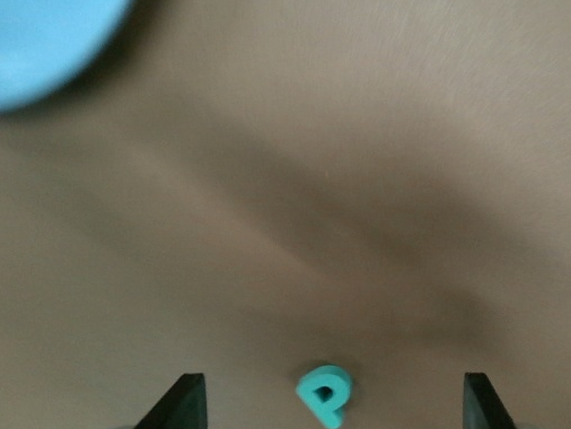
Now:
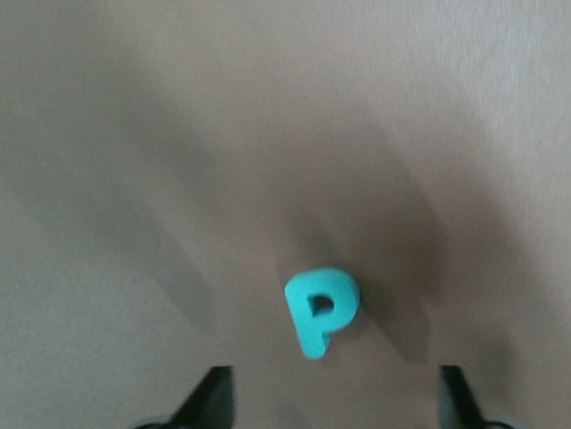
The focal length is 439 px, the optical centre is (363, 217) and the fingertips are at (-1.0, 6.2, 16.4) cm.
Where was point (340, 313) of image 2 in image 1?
[341, 394]
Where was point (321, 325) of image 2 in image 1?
[330, 406]
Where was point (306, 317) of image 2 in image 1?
[318, 404]
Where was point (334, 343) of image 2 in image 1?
[347, 413]
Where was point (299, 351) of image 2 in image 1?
[321, 427]
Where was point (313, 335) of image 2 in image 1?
[327, 414]
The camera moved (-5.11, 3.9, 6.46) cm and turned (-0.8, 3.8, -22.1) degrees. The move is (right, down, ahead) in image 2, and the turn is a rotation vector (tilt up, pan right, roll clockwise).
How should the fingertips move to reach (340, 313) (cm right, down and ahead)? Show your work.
Match in image 1: (341, 394)
Lens distortion: small
Without the rotation = (341, 394) rotated by (0.8, -3.8, 22.1) degrees = (248, 362)
Shift in x = 248 - 340 = -92 px
Pixels from centre = 248 - 363 = -115 px
Depth = (focal length * move right - pixels from centre * move ahead) / shift = (439 * (-5.11) - (-115) * 6.46) / (-92) = (-2243.29 - (-742.9)) / (-92) = -1500.39 / (-92) = 16.3 cm
Right of the camera = (x - centre x) * depth / focal length = (340 - 363) * 16.3 / 439 = -0.9 cm
Down from the camera = (y - centre y) * depth / focal length = (313 - 217) * 16.3 / 439 = 3.6 cm
Offset = (right, down, depth) - fingertips = (-0.9, 3.6, 16.3) - (-1.0, 6.2, 16.4) = (0.1, -2.6, -0.1) cm
If I closed now, would that point be between the fingertips? no
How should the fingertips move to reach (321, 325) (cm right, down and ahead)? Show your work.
Match in image 1: (330, 406)
Lens distortion: small
Without the rotation = (330, 406) rotated by (0.8, -3.8, 22.1) degrees = (233, 369)
Shift in x = 233 - 321 = -88 px
Pixels from centre = 233 - 363 = -130 px
Depth = (focal length * move right - pixels from centre * move ahead) / shift = (439 * (-5.11) - (-130) * 6.46) / (-88) = (-2243.29 - (-839.8)) / (-88) = -1403.49 / (-88) = 15.9 cm
Right of the camera = (x - centre x) * depth / focal length = (321 - 363) * 15.9 / 439 = -1.5 cm
Down from the camera = (y - centre y) * depth / focal length = (325 - 217) * 15.9 / 439 = 3.9 cm
Offset = (right, down, depth) - fingertips = (-1.5, 3.9, 15.9) - (-1.0, 6.2, 16.4) = (-0.5, -2.3, -0.5) cm
If I closed now, would that point be between the fingertips? no
